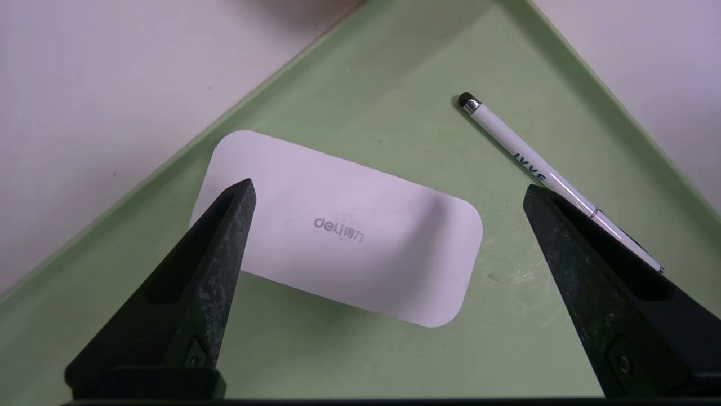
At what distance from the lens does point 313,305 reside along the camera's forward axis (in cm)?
18.6

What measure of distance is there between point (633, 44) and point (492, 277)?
0.506ft

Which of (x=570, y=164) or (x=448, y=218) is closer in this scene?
(x=448, y=218)

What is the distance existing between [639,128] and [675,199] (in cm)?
4.4

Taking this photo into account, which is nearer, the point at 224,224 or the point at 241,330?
the point at 224,224

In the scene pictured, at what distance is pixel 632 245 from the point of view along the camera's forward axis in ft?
0.612

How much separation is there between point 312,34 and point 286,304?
0.144 metres

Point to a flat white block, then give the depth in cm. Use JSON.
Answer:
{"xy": [349, 225], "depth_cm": 15.8}

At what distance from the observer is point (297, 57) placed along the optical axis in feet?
0.610

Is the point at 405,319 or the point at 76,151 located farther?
the point at 76,151

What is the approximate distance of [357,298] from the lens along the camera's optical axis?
0.159 metres

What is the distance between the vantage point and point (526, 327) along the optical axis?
189 millimetres

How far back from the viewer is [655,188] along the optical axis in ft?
0.642

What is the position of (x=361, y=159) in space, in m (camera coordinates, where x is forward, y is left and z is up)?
(0.191, -0.001, 0.024)

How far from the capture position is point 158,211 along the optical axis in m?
0.185

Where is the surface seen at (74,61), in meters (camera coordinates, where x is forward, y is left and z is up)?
(0.194, 0.154, 0.077)

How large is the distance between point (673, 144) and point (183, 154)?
0.865 feet

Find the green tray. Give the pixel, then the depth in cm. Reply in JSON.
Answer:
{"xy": [366, 350], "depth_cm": 18.6}

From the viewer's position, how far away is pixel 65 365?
0.589ft
